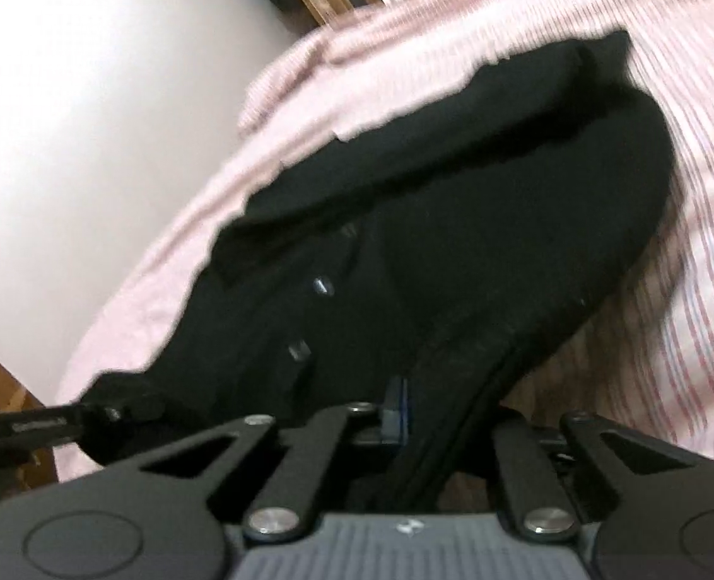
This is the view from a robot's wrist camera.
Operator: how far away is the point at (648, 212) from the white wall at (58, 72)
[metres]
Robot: 2.52 metres.
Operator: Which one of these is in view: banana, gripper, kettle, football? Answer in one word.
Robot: Gripper
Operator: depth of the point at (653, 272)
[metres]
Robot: 0.16 metres.
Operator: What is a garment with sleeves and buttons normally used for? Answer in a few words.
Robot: Wearing on the body
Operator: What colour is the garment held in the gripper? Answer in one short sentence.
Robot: The garment is black.
